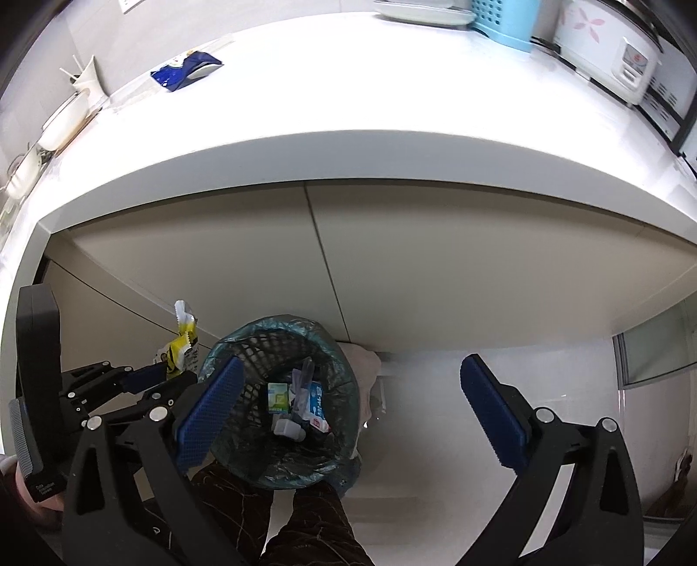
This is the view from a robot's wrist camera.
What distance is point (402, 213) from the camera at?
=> 20.6 cm
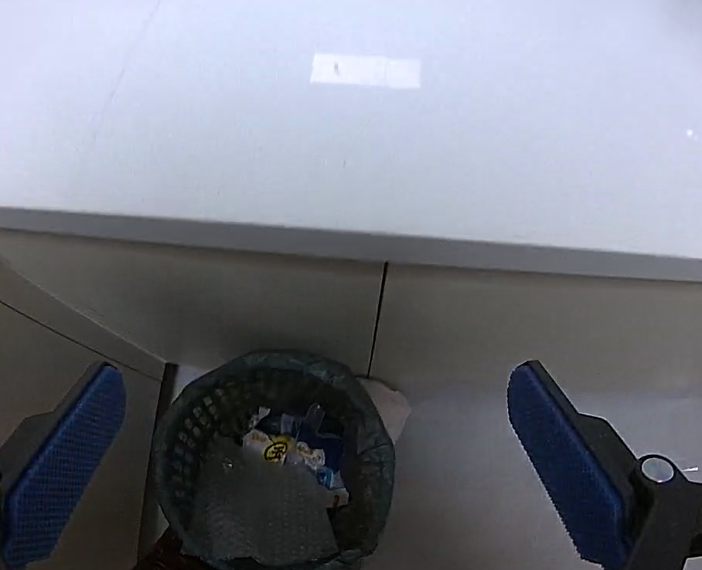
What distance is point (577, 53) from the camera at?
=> 30.0 cm
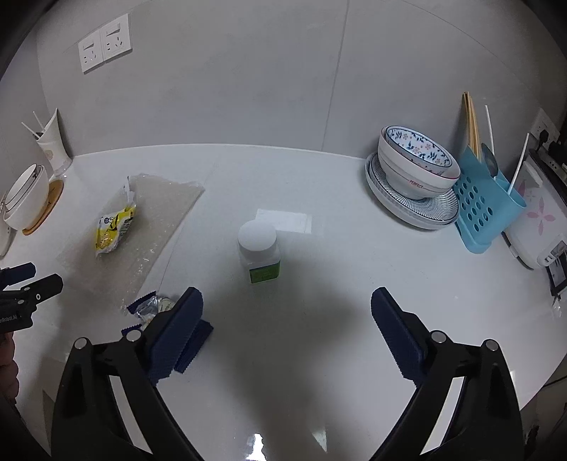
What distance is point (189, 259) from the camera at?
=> 24.7 cm
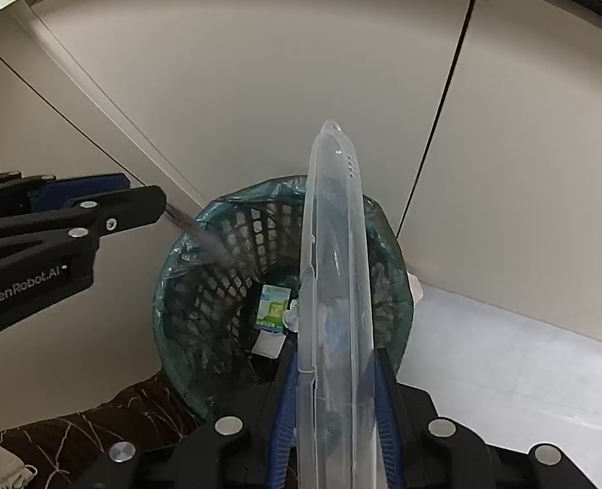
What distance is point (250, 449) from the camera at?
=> 7.0 cm
